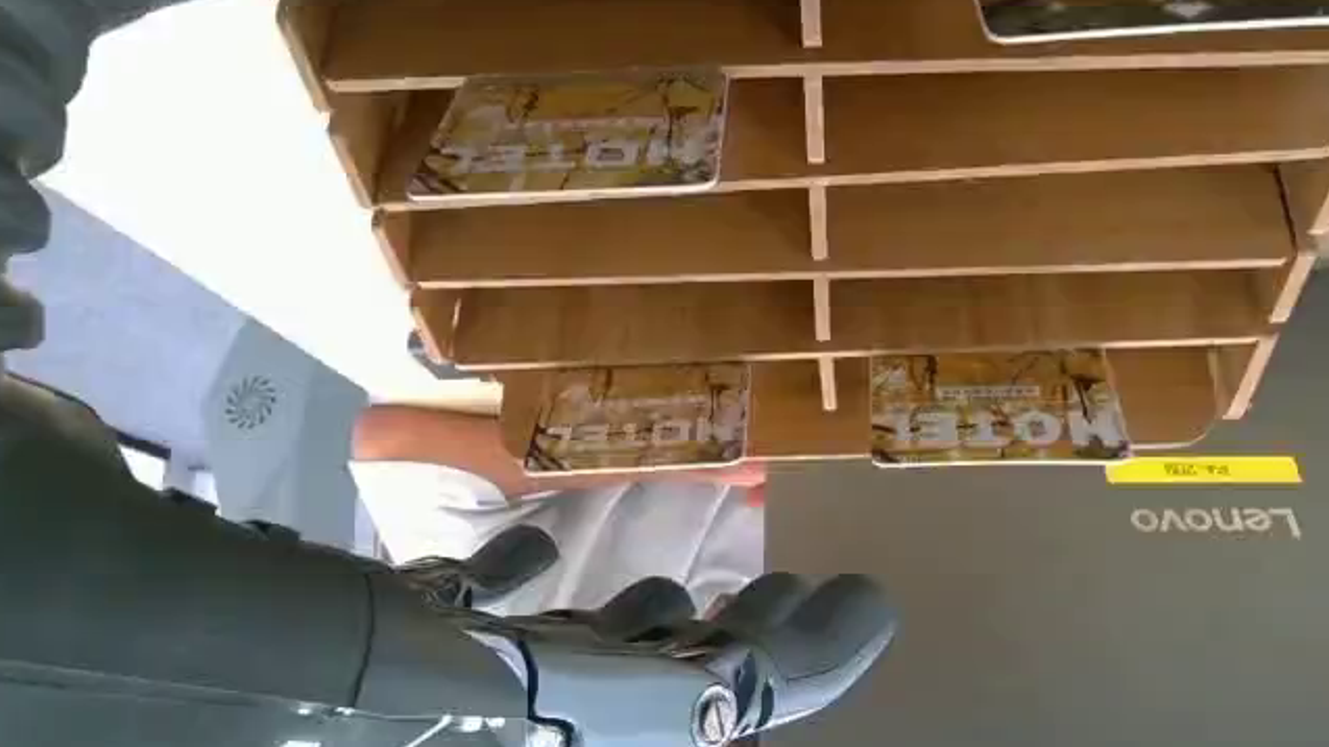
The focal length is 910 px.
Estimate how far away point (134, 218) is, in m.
0.404
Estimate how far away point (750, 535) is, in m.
0.806
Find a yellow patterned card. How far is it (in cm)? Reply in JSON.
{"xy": [964, 405], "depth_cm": 21.5}
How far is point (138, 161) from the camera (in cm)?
36.1
